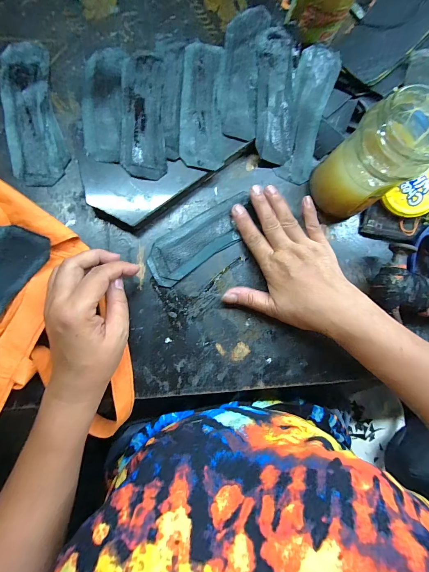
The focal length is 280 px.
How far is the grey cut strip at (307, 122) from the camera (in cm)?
34.8
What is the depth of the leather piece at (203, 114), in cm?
32.3
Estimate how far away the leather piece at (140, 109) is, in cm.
31.5
